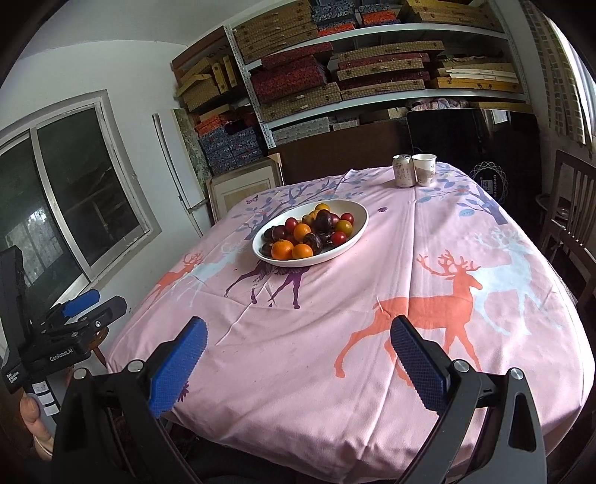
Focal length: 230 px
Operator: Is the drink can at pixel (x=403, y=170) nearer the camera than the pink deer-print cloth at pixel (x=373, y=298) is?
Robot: no
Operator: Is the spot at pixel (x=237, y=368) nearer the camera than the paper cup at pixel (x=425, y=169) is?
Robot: yes
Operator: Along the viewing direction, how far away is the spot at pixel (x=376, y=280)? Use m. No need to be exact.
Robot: It's 0.34 metres away.
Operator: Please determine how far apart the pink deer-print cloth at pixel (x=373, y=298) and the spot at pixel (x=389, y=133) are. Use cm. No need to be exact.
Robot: approx 124 centimetres
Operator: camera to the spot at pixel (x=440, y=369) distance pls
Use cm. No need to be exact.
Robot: Estimated at 6 centimetres.
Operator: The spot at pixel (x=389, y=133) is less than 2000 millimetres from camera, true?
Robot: yes
